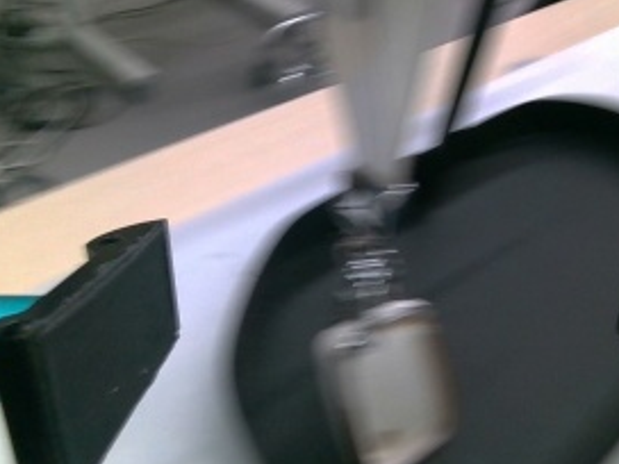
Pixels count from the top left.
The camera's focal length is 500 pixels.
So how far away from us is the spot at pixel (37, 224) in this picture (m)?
It's about 0.294 m away.
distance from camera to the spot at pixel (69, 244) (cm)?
That's 28.2 cm.
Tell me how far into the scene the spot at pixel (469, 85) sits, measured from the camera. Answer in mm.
Somewhere near 208 mm.
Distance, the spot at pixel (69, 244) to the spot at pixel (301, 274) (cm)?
Best guess: 13.4 cm.
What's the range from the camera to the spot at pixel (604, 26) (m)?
Looks like 0.463 m.
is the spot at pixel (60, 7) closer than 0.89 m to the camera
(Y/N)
N
